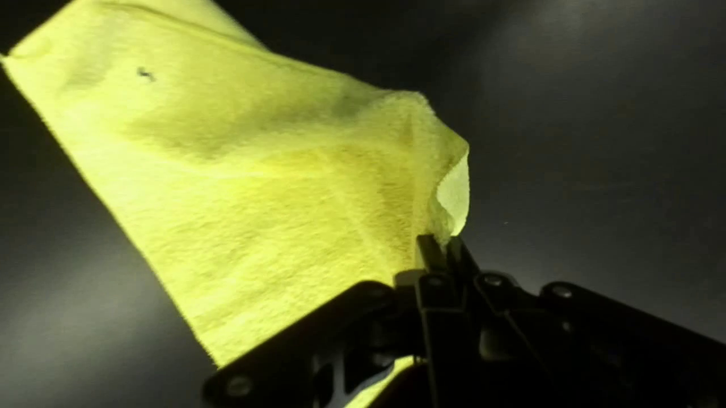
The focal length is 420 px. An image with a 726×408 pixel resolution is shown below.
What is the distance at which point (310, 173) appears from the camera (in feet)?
0.796

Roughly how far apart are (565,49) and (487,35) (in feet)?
0.152

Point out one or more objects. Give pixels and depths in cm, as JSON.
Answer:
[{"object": "towel", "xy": [255, 197], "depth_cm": 25.0}]

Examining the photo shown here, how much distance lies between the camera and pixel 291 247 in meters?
0.249

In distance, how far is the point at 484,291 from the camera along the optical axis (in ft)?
0.409

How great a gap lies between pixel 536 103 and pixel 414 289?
0.177m

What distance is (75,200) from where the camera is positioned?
0.276 metres

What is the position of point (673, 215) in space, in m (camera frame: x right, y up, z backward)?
(0.191, -0.006, -0.259)

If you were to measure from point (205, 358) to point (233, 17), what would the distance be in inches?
8.92

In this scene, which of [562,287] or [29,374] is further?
[29,374]

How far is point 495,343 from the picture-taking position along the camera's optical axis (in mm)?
114

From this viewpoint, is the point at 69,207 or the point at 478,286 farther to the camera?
the point at 69,207

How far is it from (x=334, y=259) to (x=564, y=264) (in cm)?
14.7

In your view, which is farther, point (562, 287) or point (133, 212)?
point (133, 212)

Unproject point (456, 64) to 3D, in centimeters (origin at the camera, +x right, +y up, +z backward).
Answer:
(5.5, 8.5, -25.1)

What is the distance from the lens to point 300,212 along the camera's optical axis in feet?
0.813

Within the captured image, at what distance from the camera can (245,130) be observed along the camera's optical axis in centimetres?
23.7

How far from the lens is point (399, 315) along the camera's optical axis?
0.396 ft
